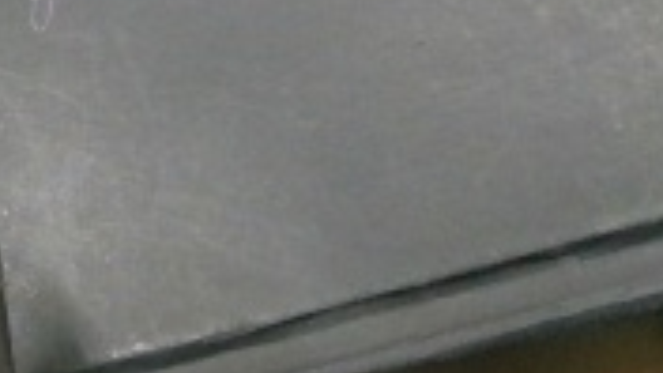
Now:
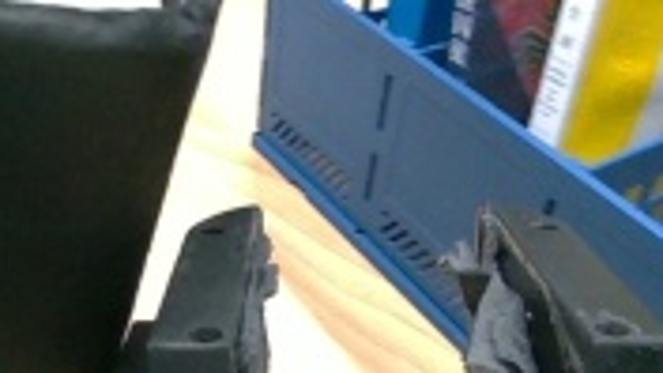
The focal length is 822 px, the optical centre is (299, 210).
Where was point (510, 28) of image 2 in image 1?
out of view
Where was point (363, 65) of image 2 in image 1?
out of view
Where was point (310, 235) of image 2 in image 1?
out of view
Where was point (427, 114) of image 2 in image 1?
out of view
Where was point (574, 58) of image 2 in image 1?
out of view
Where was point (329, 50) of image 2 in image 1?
out of view
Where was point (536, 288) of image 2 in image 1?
on the gripper
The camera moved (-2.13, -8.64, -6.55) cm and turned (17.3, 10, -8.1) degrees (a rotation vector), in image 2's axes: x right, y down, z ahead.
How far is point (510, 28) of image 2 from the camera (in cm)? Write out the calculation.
Match in image 1: out of view, so can't triangulate
Depth ≈ 29.6 cm
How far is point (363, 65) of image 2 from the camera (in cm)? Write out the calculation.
Match in image 1: out of view, so can't triangulate
Depth ≈ 31.4 cm
